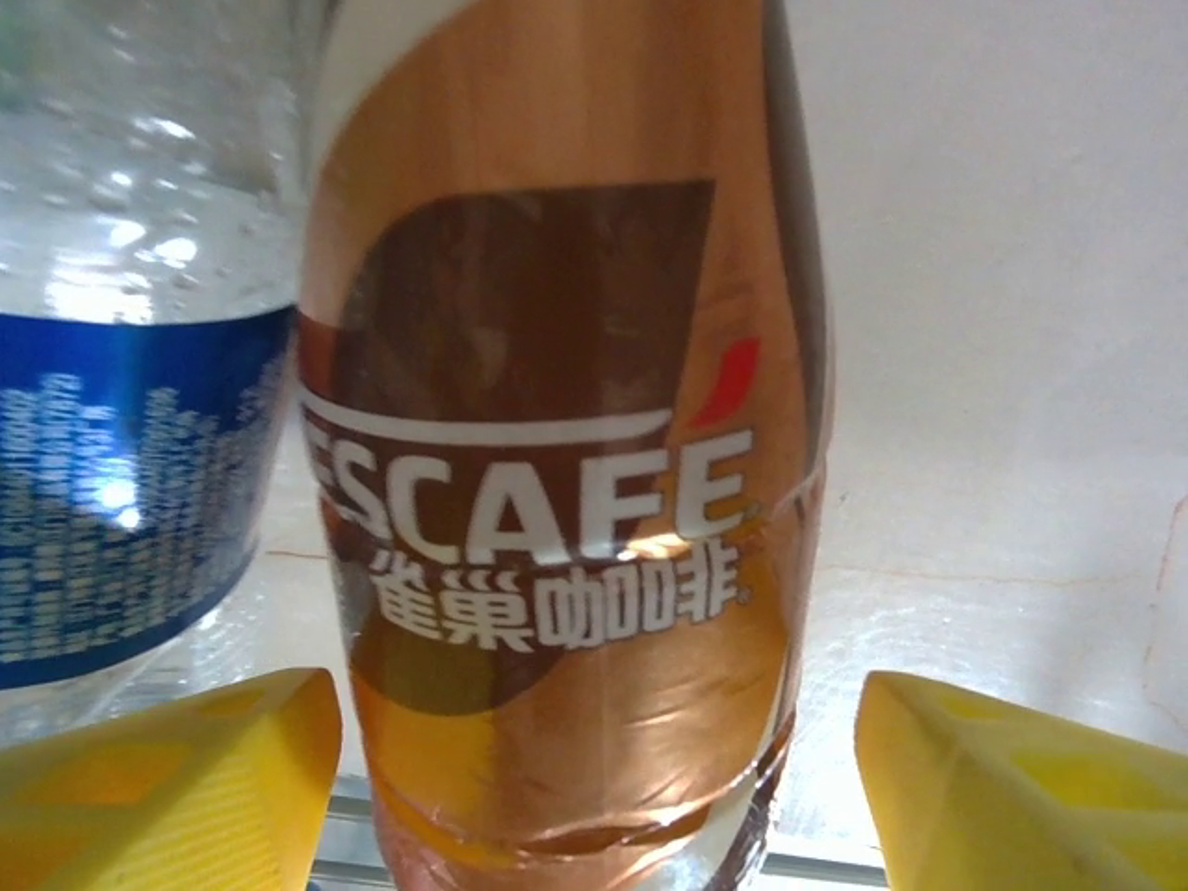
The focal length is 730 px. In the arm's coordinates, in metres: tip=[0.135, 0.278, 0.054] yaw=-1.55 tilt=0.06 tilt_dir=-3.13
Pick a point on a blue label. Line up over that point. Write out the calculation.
Blue label: at (138, 431)
Going straight down, the gripper lands at: (601, 706)
Offset right in the picture ~ -0.041 m
Offset up in the picture ~ 0.045 m
Picture right, in the arm's axes = (cos(yaw), sin(yaw)) = (cos(-1.55), sin(-1.55)) = (0.021, -1.000)
Picture up, in the arm's axes = (-sin(yaw), cos(yaw)) = (1.000, 0.021)
Move = offset right * picture right + offset up * picture up = -0.041 * (0.021, -1.000) + 0.045 * (1.000, 0.021) = (0.044, 0.042) m
Goal = tip + move = (0.135, 0.278) + (0.044, 0.042) = (0.179, 0.320) m
Length of the move = sqrt(0.044**2 + 0.042**2) = 0.061 m
Lined up to begin with (within 0.02 m)? 0.061 >= 0.02, so no
